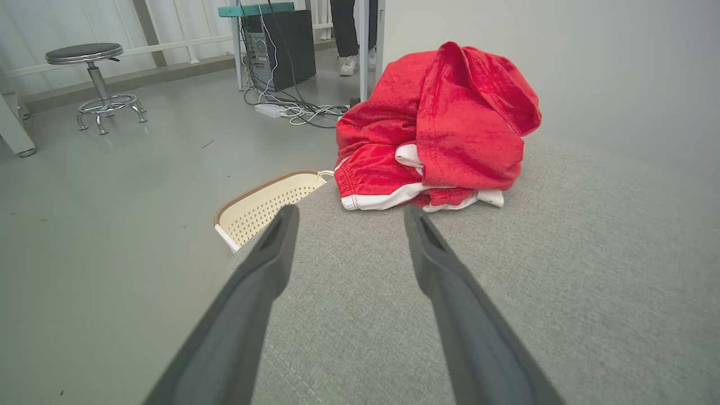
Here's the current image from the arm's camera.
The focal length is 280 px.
For the log: distance between point 505,109 and point 473,86?
(1) 11 mm (2) 17 mm (3) 26 mm (4) 42 mm
(4) 42 mm
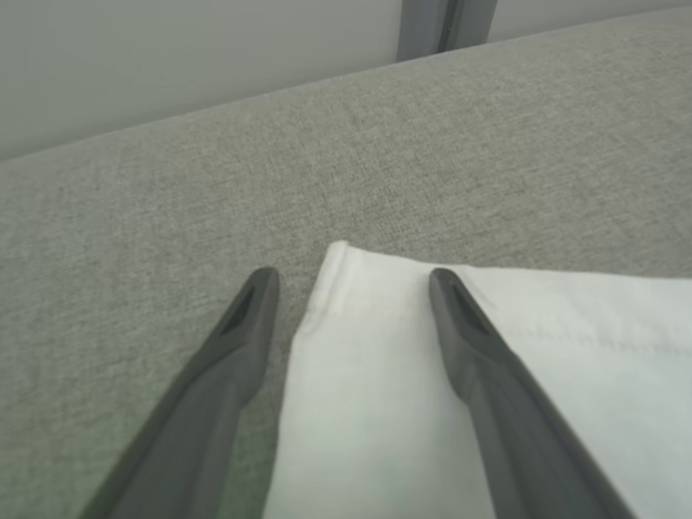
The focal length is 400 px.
For the log: distance between point 382,201 and point 605,190?
(1) 35 mm (2) 142 mm (3) 17 mm (4) 70 mm
(4) 70 mm
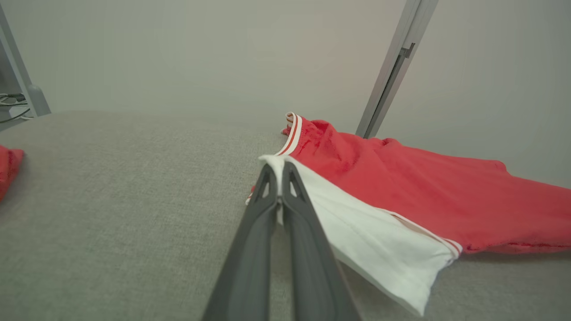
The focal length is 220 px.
For the log: distance between point 100,83 and point 230,91?
(1) 254 mm (2) 382 mm (3) 574 mm
(2) 382 mm
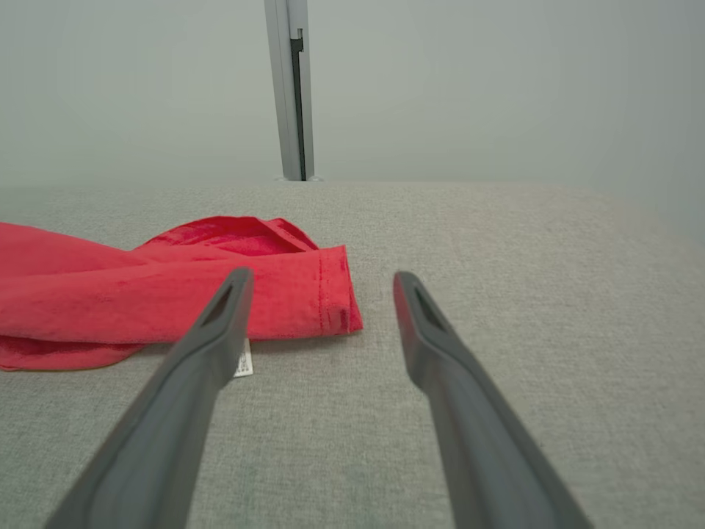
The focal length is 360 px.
For the log: distance between point 585,415 and point 355,260?
(1) 117 mm (2) 170 mm (3) 361 mm (4) 248 mm
(2) 170 mm
